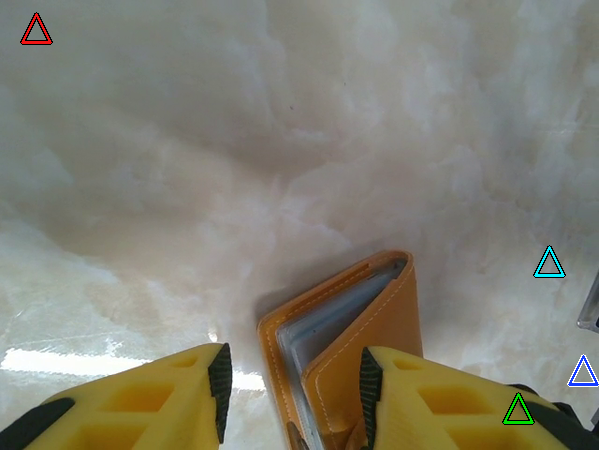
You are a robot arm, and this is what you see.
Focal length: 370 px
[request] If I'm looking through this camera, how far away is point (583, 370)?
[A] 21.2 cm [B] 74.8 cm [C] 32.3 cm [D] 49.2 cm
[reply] [C]
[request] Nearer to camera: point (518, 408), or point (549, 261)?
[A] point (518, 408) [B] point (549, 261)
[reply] [A]
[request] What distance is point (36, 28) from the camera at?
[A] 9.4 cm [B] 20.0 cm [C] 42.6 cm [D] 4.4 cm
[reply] [A]
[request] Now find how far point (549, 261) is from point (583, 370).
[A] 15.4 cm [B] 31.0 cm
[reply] [A]
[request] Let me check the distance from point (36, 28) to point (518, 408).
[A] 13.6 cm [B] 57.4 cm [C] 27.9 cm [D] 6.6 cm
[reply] [A]
